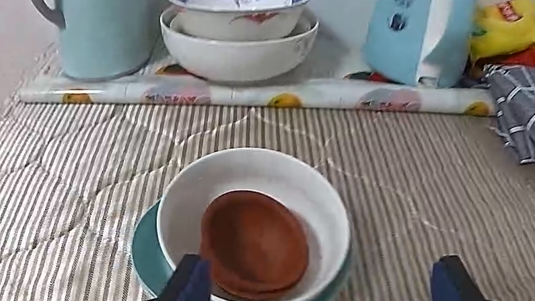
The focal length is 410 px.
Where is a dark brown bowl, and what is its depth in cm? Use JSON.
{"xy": [254, 246], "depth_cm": 26.2}
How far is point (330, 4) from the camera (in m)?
0.60
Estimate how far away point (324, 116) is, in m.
0.47
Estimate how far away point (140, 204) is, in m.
0.34
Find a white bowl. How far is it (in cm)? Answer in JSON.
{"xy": [213, 60], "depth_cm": 42.4}
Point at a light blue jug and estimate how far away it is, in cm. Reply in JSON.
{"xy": [105, 11], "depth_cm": 41.6}
